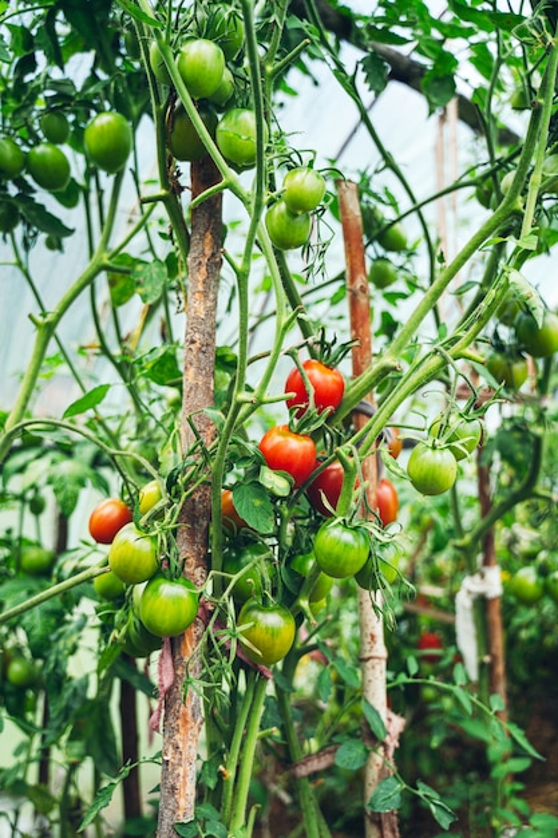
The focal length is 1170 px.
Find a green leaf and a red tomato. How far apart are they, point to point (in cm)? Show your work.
Green leaf: at (254, 506), depth ~ 111.0 cm
Red tomato: at (320, 386), depth ~ 117.6 cm
Gap across the image ~ 13.3 cm
Depth gap = 117.6 - 111.0 = 6.6 cm
Total distance = sqrt(gap across the image**2 + depth gap**2) = sqrt(13.3**2 + 6.6**2) = 14.8 cm
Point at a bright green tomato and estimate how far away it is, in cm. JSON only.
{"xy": [169, 605], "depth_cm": 107.9}
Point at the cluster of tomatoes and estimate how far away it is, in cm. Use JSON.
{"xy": [141, 576], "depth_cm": 110.1}
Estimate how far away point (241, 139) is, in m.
1.111
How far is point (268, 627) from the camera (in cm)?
112.2
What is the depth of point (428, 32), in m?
1.537
